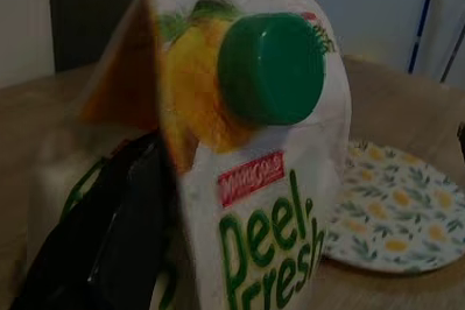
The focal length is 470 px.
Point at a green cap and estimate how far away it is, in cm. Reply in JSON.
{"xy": [270, 57], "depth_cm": 10.4}
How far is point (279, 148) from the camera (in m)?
0.122
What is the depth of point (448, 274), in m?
0.345
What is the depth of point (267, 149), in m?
0.117
